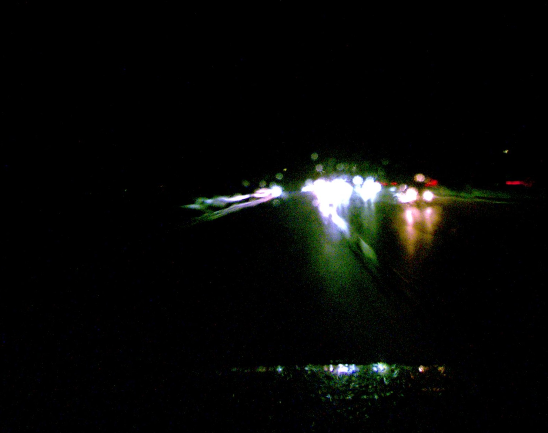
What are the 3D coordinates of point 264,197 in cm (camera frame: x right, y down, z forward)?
(-78, -160, 2932)

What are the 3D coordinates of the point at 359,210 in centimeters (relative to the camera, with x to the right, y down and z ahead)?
(519, -32, 2015)

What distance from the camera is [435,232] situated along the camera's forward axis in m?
10.6

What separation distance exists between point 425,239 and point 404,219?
17.1 ft

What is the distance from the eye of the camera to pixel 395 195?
25132mm

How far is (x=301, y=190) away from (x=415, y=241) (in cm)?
6936

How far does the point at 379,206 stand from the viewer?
77.4 ft

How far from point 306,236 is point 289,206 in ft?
51.4

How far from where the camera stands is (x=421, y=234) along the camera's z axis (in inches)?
411

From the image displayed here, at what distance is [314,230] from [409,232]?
3.32 m

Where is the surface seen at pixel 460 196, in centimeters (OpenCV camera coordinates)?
(1709, -174, 2981)

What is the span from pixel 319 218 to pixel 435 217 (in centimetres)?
536

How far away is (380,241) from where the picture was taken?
9505mm

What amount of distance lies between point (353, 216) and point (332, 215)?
118cm

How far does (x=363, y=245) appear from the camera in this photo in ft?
29.5

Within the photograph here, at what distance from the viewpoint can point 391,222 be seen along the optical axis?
14.0m

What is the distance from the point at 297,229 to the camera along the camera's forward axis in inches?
500

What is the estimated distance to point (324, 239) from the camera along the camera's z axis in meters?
10.3
